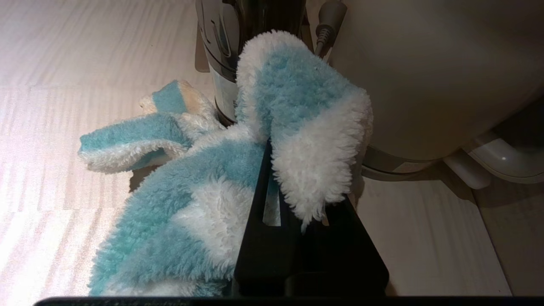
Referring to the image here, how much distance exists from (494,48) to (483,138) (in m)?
0.089

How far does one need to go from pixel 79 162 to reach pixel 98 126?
40mm

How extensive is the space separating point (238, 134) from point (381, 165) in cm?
15.9

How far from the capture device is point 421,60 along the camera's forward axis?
157 millimetres

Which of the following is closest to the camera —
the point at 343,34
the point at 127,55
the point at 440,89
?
the point at 440,89

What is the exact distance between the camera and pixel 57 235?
0.221 metres

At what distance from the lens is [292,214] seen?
8.7 centimetres

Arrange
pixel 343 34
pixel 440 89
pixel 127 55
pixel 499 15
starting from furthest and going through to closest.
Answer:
pixel 127 55
pixel 343 34
pixel 440 89
pixel 499 15

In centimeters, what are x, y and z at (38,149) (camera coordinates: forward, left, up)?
(25.2, 21.6, 0.4)

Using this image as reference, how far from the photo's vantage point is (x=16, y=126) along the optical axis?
260 mm

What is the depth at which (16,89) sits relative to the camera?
0.278m

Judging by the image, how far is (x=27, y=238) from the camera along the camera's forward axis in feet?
0.716

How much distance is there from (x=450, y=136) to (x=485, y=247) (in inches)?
5.06

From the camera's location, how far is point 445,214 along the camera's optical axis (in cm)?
25.4

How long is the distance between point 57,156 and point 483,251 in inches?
15.61

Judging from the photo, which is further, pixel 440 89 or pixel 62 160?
pixel 62 160

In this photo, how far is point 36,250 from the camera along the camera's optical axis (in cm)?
21.5

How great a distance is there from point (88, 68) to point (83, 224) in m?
0.173

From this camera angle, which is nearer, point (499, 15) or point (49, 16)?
point (499, 15)

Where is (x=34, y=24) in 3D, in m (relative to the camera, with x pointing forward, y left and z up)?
(0.319, 0.278, 0.152)

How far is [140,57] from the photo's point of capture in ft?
1.017

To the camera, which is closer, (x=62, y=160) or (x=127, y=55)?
(x=62, y=160)

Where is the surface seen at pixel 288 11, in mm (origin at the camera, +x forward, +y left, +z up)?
(154, -10, 81)
